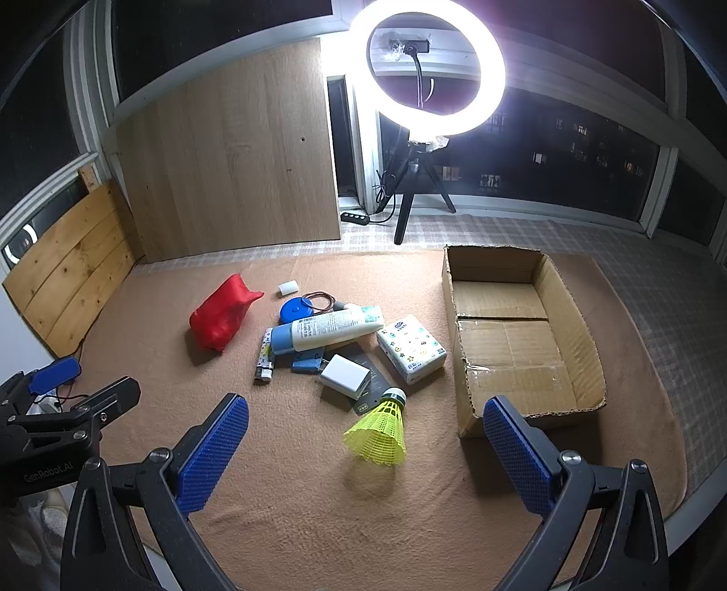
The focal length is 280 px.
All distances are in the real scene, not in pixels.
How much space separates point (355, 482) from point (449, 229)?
1.618ft

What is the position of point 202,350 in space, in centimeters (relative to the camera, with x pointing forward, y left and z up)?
(37.7, 24.9, -5.3)

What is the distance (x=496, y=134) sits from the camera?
48.8cm

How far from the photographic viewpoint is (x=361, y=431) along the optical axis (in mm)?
232

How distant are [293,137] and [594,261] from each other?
64.9 cm

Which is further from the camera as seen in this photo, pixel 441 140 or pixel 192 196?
pixel 192 196

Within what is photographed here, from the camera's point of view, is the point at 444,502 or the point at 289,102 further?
the point at 289,102

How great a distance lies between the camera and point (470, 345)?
0.339 meters

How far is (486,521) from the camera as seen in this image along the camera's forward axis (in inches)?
7.81

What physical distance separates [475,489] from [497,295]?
0.278 metres

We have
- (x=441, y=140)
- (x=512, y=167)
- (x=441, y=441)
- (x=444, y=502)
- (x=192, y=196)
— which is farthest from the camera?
(x=512, y=167)

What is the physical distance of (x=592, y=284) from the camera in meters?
0.394

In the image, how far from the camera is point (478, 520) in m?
0.201

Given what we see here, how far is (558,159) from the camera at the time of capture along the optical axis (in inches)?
19.35

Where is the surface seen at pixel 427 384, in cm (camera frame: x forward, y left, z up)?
(31.4, -7.3, -8.0)

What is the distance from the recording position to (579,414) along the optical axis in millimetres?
202

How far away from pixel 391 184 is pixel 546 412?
0.490 meters
